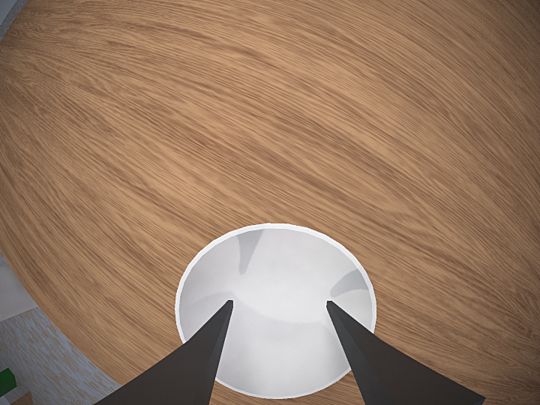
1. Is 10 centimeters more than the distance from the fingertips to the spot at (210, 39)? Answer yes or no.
No.
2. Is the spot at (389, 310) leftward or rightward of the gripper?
Right.
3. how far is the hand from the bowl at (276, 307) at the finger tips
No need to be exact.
1 centimeter.
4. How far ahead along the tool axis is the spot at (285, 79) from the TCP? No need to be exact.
2 centimeters.
